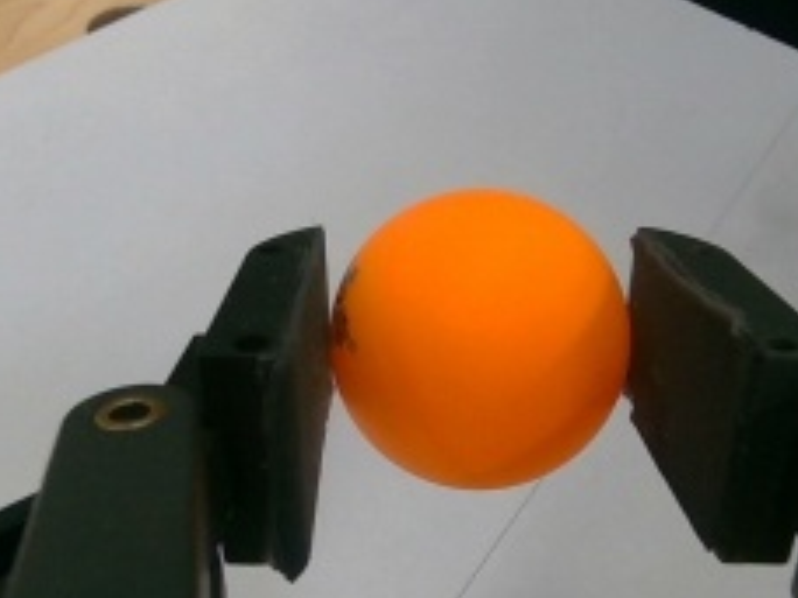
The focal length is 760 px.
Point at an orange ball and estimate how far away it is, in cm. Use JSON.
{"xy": [477, 305], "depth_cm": 10.4}
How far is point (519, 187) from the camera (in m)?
0.35
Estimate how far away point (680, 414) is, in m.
0.10
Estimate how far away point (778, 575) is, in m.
0.25
